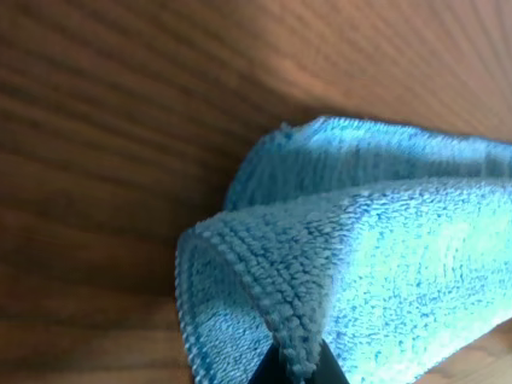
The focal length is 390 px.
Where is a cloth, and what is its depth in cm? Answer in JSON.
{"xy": [364, 254], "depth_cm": 12.1}
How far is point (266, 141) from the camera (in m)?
0.12
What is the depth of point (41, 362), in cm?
8.5
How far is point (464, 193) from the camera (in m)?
0.17
